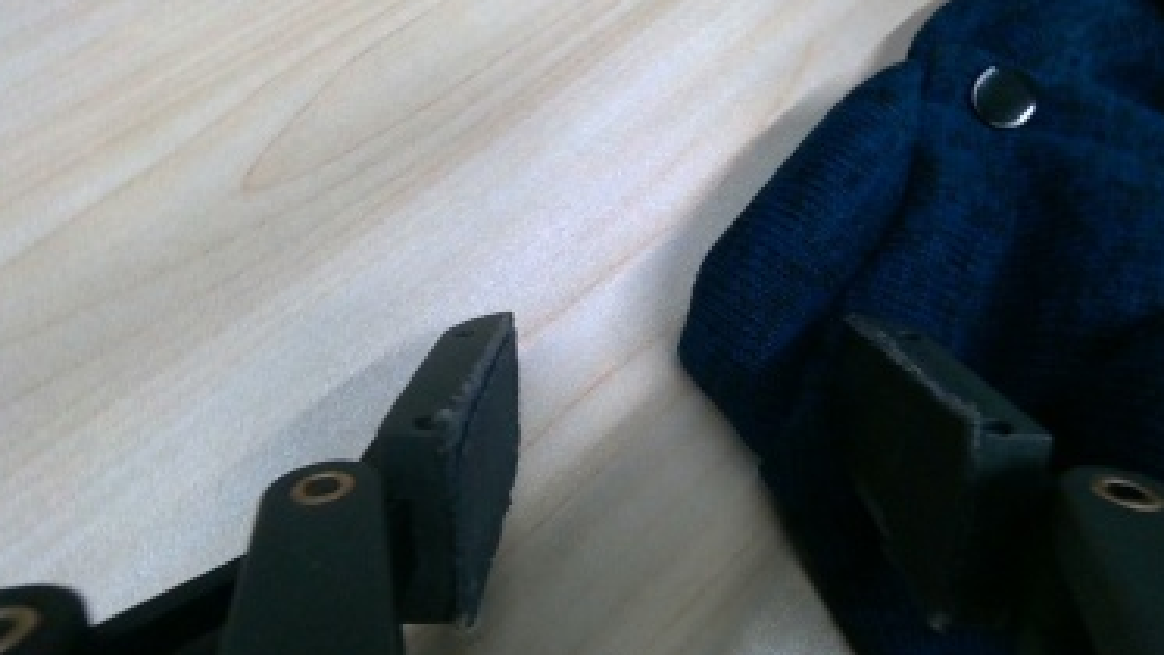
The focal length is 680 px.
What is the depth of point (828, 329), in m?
0.096
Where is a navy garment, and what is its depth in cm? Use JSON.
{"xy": [1050, 232], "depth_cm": 9.7}
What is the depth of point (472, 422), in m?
0.074
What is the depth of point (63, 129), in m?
0.114
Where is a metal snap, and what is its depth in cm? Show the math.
Position in the image: (1003, 95)
Endpoints: (979, 74), (1026, 121)
Size in the image = sqrt((1026 - 979)**2 + (121 - 74)**2) = 66 px
Physical size ~ 1.1 cm
Distance from the camera = focal length * physical size / size in the image = 680 * 1.1 / 66 = 11.3 cm
